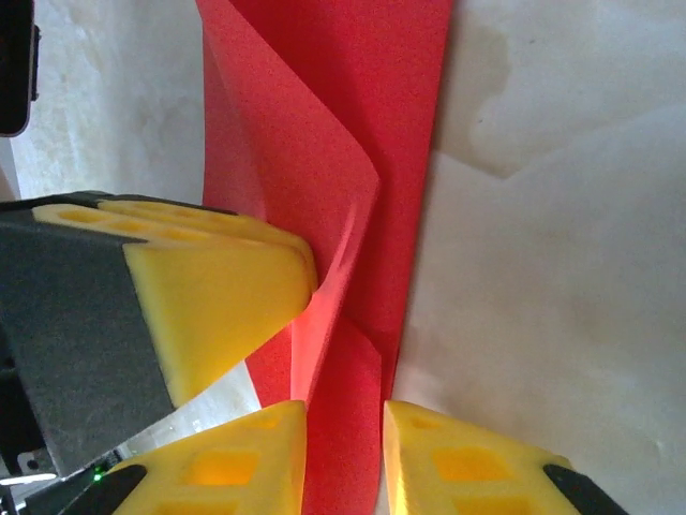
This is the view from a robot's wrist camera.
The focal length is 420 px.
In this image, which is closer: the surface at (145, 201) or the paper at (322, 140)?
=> paper at (322, 140)
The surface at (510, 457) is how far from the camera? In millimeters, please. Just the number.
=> 66
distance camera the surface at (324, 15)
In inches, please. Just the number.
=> 3.8
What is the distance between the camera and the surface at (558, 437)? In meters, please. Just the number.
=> 0.080
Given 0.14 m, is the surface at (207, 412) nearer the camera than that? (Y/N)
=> N.
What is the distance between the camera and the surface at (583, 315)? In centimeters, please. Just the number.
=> 7.3
